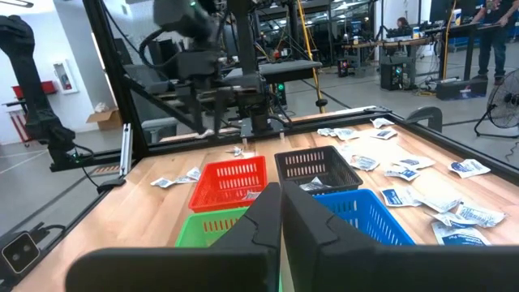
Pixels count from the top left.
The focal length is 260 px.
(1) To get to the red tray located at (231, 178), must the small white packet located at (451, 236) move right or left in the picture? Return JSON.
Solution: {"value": "left"}
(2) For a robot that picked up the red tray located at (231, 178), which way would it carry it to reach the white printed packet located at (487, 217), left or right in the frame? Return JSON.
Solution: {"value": "right"}
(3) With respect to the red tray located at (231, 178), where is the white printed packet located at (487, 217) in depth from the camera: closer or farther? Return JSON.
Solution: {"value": "closer"}
